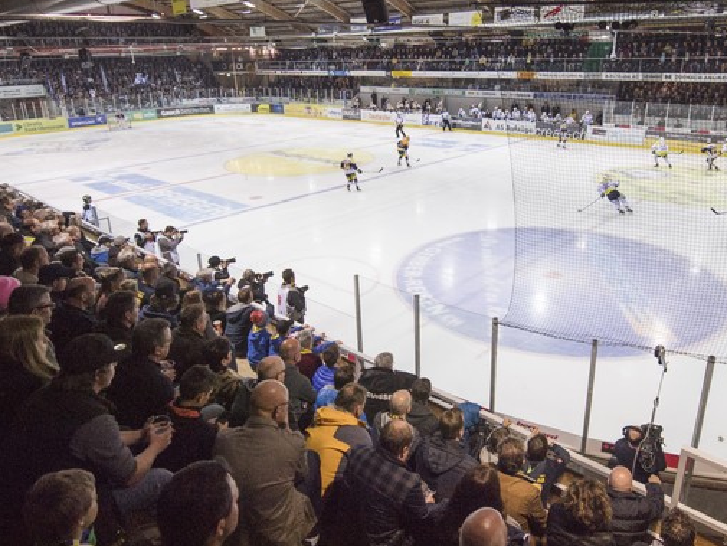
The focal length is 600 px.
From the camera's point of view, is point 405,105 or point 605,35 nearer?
point 605,35

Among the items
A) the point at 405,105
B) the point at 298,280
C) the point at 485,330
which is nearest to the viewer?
the point at 485,330

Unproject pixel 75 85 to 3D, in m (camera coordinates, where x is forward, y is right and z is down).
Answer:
(43.85, -20.69, -13.58)

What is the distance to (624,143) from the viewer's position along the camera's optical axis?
983 inches

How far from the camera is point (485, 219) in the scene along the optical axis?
49.1ft

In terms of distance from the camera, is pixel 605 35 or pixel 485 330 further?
pixel 605 35

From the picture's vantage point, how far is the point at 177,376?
174 inches

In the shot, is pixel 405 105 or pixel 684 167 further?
pixel 405 105

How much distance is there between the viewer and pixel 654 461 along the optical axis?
4.67 meters

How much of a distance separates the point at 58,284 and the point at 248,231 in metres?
9.27

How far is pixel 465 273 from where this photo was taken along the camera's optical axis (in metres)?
11.4

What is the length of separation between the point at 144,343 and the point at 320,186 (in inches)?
638

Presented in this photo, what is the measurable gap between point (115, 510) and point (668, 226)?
14.2 m

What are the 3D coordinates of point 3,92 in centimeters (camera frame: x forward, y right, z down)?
(3943, -2310, -1166)

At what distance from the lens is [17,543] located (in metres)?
2.61

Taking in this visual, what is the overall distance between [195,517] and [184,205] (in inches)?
659

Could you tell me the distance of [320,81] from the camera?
1797 inches

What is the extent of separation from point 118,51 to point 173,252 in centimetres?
3486

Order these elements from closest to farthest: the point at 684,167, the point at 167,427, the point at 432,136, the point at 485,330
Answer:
the point at 167,427
the point at 485,330
the point at 684,167
the point at 432,136

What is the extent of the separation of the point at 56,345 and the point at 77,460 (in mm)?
1927

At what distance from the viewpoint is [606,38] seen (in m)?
28.1

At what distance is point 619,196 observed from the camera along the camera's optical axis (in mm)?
14611

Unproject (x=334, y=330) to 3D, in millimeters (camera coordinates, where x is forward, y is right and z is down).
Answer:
(9093, -415, 857)
